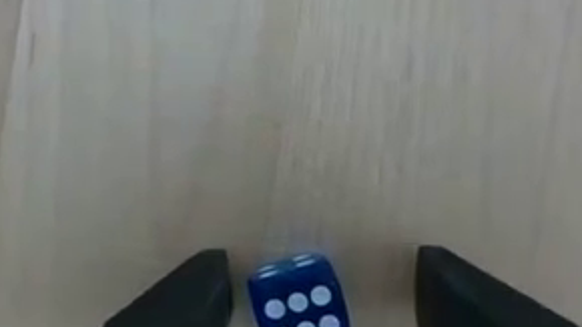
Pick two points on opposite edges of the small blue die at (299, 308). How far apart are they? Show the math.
Actual size ≈ 1.3 cm
Edges: (258, 320), (341, 296)
Size in the image = √((341 - 258)² + (320 - 296)²) = 86 px
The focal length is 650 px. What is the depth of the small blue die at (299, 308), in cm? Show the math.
Distance from the camera = focal length × actual size / size in the image = 650 × 1.3 / 86 = 9.8 cm
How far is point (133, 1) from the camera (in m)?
0.097
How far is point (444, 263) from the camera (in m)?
0.097
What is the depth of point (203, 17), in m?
0.098
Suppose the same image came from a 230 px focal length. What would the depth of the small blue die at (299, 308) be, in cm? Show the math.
Distance from the camera = focal length × actual size / size in the image = 230 × 1.3 / 86 = 3.5 cm
